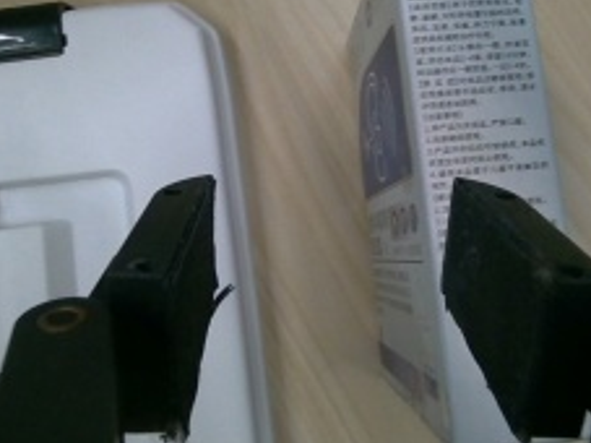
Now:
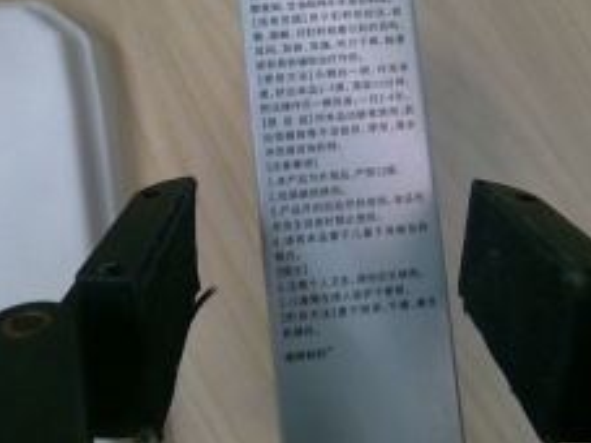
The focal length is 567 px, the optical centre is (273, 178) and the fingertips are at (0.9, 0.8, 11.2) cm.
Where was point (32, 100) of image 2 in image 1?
[177, 83]
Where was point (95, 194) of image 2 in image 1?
[227, 165]
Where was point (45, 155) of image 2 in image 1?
[188, 129]
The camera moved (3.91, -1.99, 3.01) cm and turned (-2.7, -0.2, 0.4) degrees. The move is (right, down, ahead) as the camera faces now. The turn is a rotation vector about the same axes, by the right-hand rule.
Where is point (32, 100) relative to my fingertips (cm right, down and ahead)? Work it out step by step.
Match in image 1: (177, 83)
Lens distortion: small
Corrected for the turn = (177, 83) rotated by (2.7, 0.2, -0.4) degrees = (177, 56)
Parallax in x = 177 - 32 = 145 px
Pixels from centre = 177 - 273 = -96 px
Depth = (focal length * move right - pixels from centre * move ahead) / parallax = (567 * 3.91 - (-96) * 3.01) / 145 = (2216.97 - (-288.96)) / 145 = 2505.93 / 145 = 17.3 cm
Right of the camera = (x - centre x) * depth / focal length = (32 - 273) * 17.3 / 567 = -7.4 cm
Down from the camera = (y - centre y) * depth / focal length = (100 - 178) * 17.3 / 567 = -2.4 cm
From the fingertips = (right, down, depth) - fingertips = (-7.4, -2.4, 17.3) - (0.9, 0.8, 11.2) = (-8.3, -3.2, 6.1) cm
If I closed now, would that point be between the fingertips? no
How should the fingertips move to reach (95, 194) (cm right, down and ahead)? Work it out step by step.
Match in image 1: (227, 165)
Lens distortion: small
Corrected for the turn = (227, 165) rotated by (2.7, 0.2, -0.4) degrees = (229, 139)
Parallax in x = 229 - 95 = 134 px
Pixels from centre = 229 - 273 = -44 px
Depth = (focal length * move right - pixels from centre * move ahead) / parallax = (567 * 3.91 - (-44) * 3.01) / 134 = (2216.97 - (-132.44)) / 134 = 2349.41 / 134 = 17.5 cm
Right of the camera = (x - centre x) * depth / focal length = (95 - 273) * 17.5 / 567 = -5.5 cm
Down from the camera = (y - centre y) * depth / focal length = (194 - 178) * 17.5 / 567 = 0.5 cm
From the fingertips = (right, down, depth) - fingertips = (-5.5, 0.5, 17.5) - (0.9, 0.8, 11.2) = (-6.4, -0.3, 6.3) cm
If I closed now, would that point be between the fingertips? no
